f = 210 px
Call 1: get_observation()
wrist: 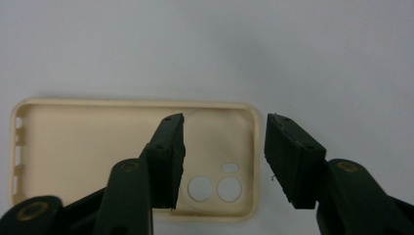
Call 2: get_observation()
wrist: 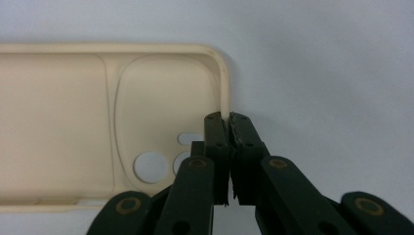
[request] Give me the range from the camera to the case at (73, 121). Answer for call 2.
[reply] About 0.091 m.
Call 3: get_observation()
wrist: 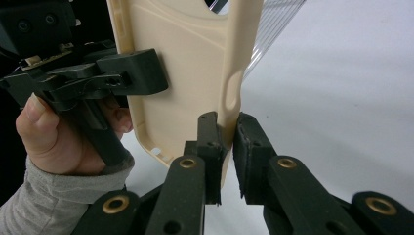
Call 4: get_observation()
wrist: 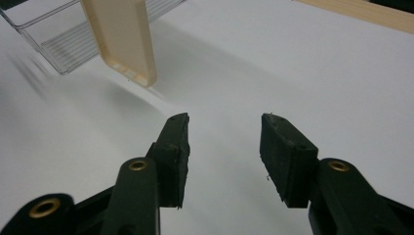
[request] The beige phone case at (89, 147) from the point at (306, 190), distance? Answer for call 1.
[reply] About 0.145 m.
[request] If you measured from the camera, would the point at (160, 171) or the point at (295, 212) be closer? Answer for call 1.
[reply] The point at (160, 171).
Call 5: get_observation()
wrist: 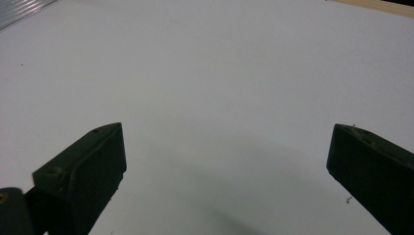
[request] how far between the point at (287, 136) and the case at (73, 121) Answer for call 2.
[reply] About 0.104 m.
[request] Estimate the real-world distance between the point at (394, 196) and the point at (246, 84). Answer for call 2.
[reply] About 0.109 m.
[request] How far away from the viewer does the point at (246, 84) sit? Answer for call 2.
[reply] About 0.109 m.
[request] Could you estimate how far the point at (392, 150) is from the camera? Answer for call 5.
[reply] About 0.070 m.
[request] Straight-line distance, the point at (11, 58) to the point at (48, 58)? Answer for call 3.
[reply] About 0.023 m.
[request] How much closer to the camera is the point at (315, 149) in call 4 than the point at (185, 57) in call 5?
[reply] 0.164 m.
